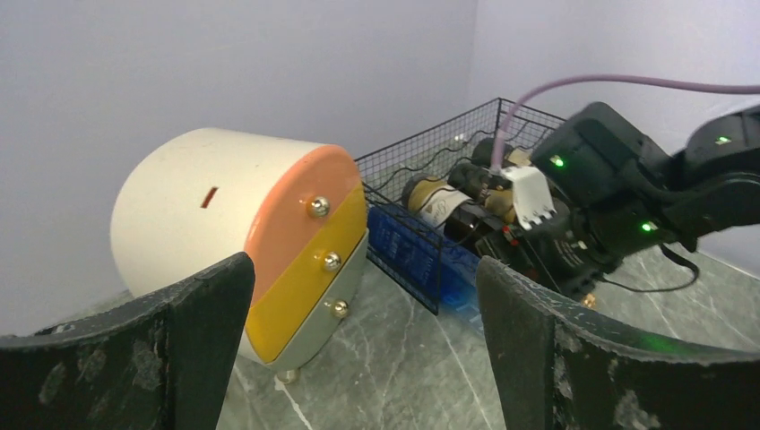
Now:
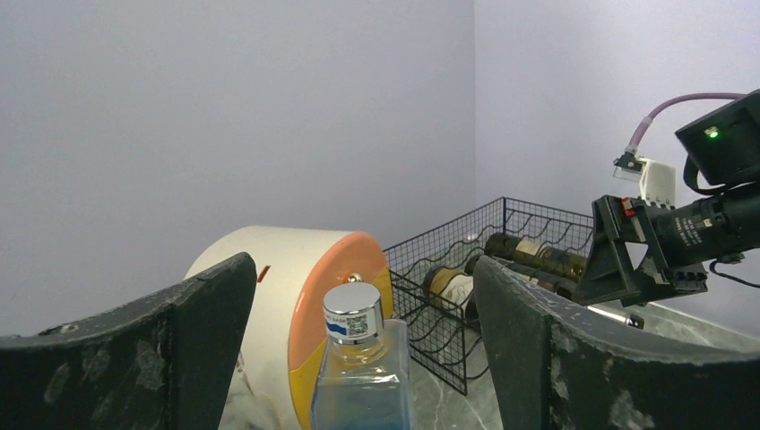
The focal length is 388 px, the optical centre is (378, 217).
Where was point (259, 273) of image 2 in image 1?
[205, 198]
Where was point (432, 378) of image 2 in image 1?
[404, 295]
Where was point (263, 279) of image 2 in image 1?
[208, 204]
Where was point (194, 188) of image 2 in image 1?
[129, 77]
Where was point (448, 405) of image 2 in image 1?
[418, 324]
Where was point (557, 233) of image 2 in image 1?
hidden
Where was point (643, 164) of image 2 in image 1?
moved
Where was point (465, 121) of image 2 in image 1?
[466, 2]
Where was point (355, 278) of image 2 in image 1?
[320, 203]
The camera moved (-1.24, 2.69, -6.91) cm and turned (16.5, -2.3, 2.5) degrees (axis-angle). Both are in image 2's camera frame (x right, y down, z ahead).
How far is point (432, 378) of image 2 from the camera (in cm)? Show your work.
In image 1: (404, 295)
Lens distortion: small
With the camera's turn undone = (404, 295) rotated by (-16.5, 2.3, -2.5) degrees = (430, 421)
Disparity in y = 421 - 378 = 43 px
Pixels from centre = 421 - 217 = 204 px
Depth = (focal length * move down - pixels from centre * move ahead) / disparity = (388 * 2.69 - 204 * (-6.91)) / 43 = (1043.72 - (-1409.64)) / 43 = 2453.36 / 43 = 57.1 cm
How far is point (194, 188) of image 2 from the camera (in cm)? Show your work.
In image 1: (129, 77)
Lens distortion: small
With the camera's turn undone = (129, 77) rotated by (-16.5, 2.3, -2.5) degrees = (160, 206)
Disparity in x = 160 - 194 = -34 px
Pixels from centre = 160 - 378 = -218 px
Depth = (focal length * move right - pixels from centre * move ahead) / disparity = (388 * (-1.24) - (-218) * (-6.91)) / (-34) = (-481.12 - 1506.38) / (-34) = -1987.5 / (-34) = 58.5 cm
